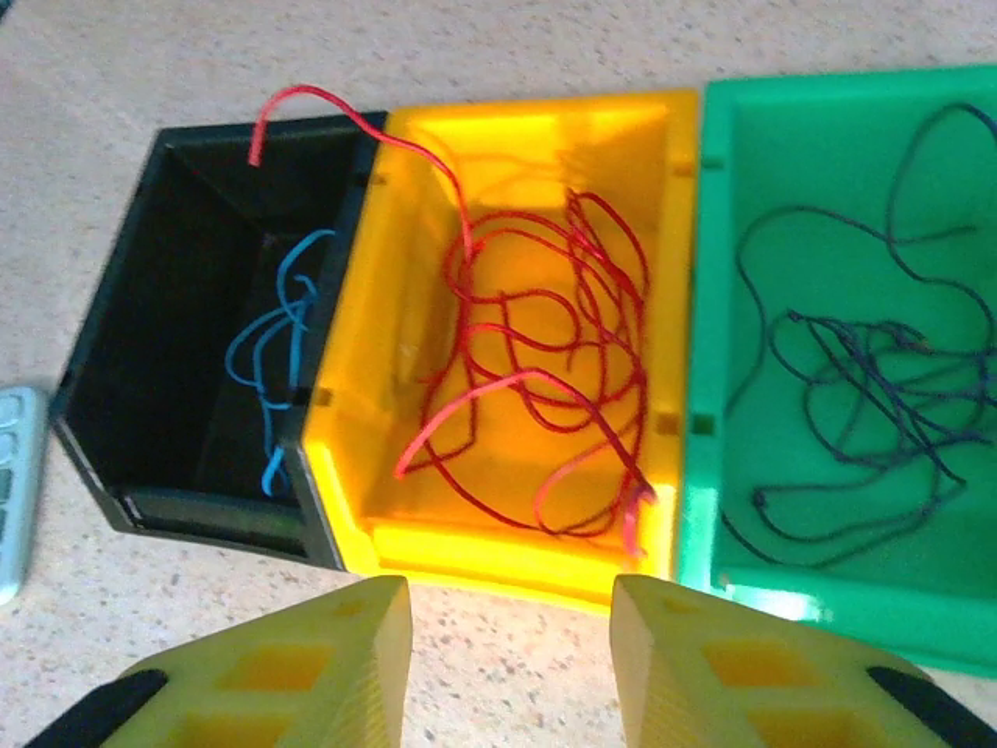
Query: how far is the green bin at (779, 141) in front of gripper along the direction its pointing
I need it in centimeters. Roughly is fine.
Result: Only counting the approach direction, the green bin at (779, 141) is forward of the fingertip plane by 17 cm.
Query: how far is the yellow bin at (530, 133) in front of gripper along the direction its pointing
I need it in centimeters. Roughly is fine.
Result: Only counting the approach direction, the yellow bin at (530, 133) is forward of the fingertip plane by 18 cm.
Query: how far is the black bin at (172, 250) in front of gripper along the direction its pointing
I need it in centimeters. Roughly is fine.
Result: Only counting the approach direction, the black bin at (172, 250) is forward of the fingertip plane by 21 cm.
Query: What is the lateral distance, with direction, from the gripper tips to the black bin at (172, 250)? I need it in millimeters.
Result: For the fingers to line up with the black bin at (172, 250), the hand should shift 155 mm left.
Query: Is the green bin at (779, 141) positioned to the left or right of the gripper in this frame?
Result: Compared with the jaws, the green bin at (779, 141) is off to the right.
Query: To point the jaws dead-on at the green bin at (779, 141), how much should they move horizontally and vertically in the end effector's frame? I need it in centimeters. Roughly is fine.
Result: In gripper coordinates, pointing the fingers straight at the green bin at (779, 141) calls for a shift of 10 cm right and 5 cm up.
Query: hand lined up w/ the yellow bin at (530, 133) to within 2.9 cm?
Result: no
